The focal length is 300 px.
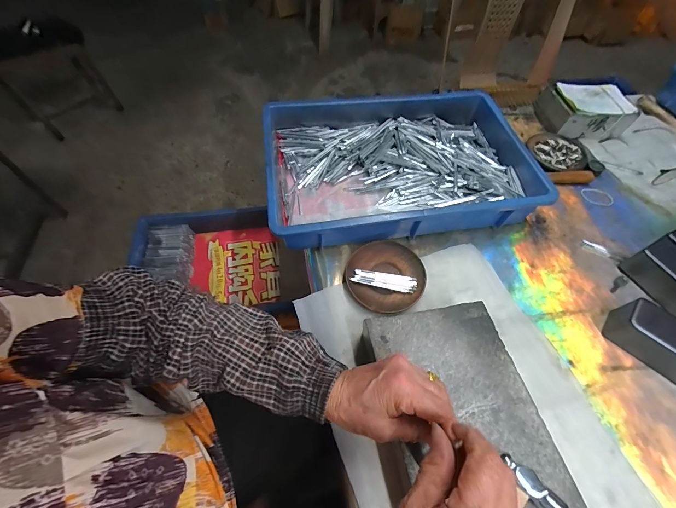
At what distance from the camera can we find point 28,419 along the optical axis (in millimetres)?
179

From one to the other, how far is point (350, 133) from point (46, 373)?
1.750 ft

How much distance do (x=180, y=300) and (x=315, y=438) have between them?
29.7 centimetres

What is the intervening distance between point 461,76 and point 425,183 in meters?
0.681

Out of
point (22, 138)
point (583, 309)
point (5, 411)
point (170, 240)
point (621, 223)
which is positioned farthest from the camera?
point (22, 138)

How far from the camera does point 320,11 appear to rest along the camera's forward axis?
141.1 cm

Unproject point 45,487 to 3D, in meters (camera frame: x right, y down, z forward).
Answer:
(-0.165, 0.131, 0.171)

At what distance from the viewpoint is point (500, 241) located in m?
0.499

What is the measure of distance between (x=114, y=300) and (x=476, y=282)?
44.8cm

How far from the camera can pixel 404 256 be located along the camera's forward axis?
18.29 inches

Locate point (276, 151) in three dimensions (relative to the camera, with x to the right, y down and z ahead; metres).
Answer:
(-0.112, -0.187, 0.555)

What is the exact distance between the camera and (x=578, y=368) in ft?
1.301

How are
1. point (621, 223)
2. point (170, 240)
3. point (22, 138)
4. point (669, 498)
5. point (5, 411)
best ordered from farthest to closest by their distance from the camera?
point (22, 138) → point (170, 240) → point (621, 223) → point (669, 498) → point (5, 411)

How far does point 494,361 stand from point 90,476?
0.367 metres

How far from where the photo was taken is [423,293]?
1.418 feet

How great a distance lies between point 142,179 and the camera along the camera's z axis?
130.6cm

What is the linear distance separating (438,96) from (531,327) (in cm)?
42.5

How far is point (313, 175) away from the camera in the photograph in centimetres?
54.6

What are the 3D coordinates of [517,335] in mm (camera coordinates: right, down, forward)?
(243, 110, 412)

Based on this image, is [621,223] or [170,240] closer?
[621,223]

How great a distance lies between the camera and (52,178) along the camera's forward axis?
124.5 centimetres

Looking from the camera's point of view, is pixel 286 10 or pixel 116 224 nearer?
pixel 116 224

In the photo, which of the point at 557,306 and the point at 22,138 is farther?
the point at 22,138
